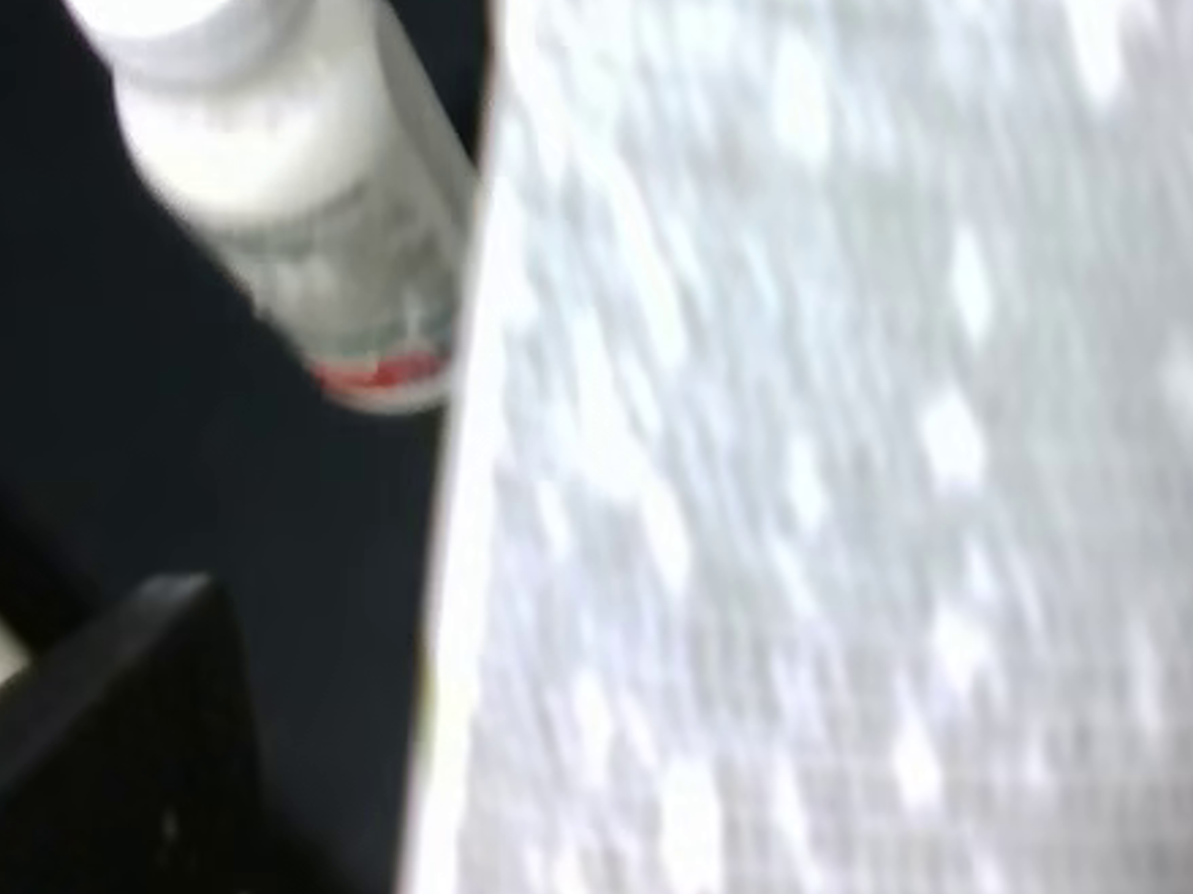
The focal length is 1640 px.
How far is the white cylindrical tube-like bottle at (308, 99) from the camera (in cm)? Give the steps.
True size: about 5.7 cm
Opposite edges: (177, 215), (398, 22)
Size in the image = sqrt((398 - 177)^2 + (215 - 22)^2) = 293 px
Depth = focal length * true size / size in the image = 1640 * 5.7 / 293 = 31.9 cm
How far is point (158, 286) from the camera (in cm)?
41.5
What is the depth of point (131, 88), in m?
0.306
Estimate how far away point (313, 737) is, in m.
0.363
